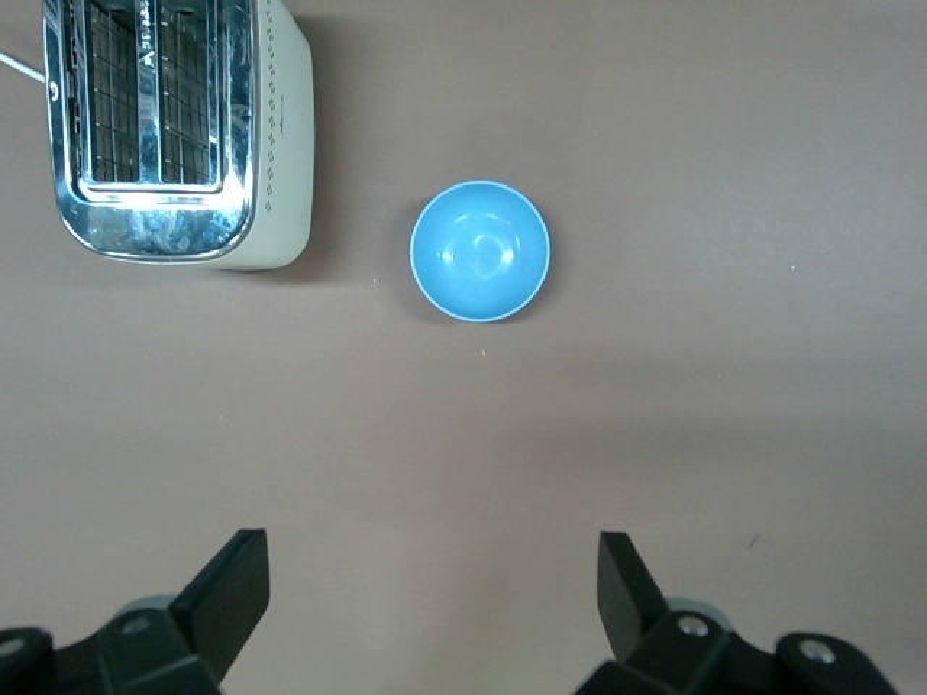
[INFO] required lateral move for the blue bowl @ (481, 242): right
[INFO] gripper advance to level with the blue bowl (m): 0.427
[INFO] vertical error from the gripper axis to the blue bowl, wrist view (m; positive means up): 0.140
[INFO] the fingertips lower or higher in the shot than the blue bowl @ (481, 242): lower
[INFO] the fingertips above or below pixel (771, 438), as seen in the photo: below
